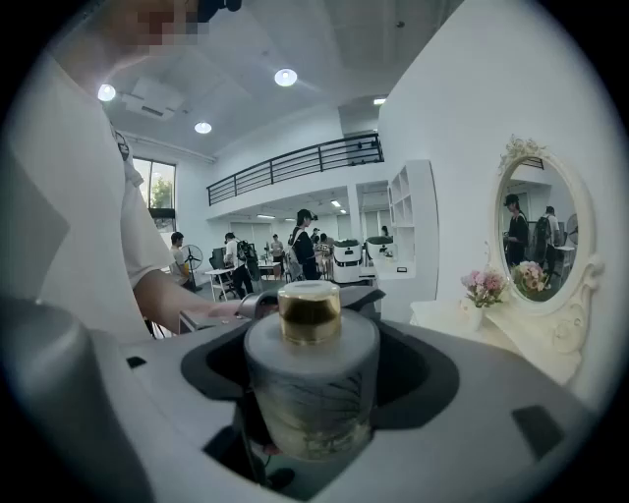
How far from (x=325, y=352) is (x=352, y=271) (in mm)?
2721

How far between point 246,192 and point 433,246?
196.63 inches

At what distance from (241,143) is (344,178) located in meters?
3.995

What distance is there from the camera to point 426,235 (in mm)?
1181

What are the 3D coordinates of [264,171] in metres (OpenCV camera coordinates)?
(-1.530, -2.461, 4.121)

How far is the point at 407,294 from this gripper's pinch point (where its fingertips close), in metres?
1.572

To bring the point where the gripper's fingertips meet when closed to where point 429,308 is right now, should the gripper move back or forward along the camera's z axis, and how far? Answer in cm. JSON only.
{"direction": "forward", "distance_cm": 62.5}

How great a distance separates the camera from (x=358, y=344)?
0.232 ft

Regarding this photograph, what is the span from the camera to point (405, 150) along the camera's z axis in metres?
1.603

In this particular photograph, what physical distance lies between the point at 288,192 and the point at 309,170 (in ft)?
2.687

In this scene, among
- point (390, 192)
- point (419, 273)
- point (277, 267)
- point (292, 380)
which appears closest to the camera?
point (292, 380)

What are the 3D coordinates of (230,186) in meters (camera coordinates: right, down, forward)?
(-2.967, -2.300, 4.583)

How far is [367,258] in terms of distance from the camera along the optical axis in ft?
9.866

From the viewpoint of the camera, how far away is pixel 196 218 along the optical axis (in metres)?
4.547

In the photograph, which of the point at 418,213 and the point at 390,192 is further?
the point at 390,192

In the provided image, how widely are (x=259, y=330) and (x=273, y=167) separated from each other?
15.895ft

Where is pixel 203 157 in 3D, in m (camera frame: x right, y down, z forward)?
(-4.289, -3.634, 4.390)

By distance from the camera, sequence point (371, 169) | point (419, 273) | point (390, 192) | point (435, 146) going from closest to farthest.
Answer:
point (435, 146) → point (419, 273) → point (390, 192) → point (371, 169)

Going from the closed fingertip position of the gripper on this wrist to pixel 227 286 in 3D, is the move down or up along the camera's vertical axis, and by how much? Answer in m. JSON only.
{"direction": "down", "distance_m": 0.738}

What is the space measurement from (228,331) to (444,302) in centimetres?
115.1

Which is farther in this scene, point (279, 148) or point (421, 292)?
point (279, 148)

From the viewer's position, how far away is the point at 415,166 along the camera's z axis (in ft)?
3.666

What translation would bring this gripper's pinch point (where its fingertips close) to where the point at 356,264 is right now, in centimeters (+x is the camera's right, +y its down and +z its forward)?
(80.2, 20.6, 265.9)

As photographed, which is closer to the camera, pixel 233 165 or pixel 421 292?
pixel 421 292

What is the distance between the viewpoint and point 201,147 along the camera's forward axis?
4021mm

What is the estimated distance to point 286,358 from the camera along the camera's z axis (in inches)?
2.55

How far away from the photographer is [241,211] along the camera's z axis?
4.870 meters
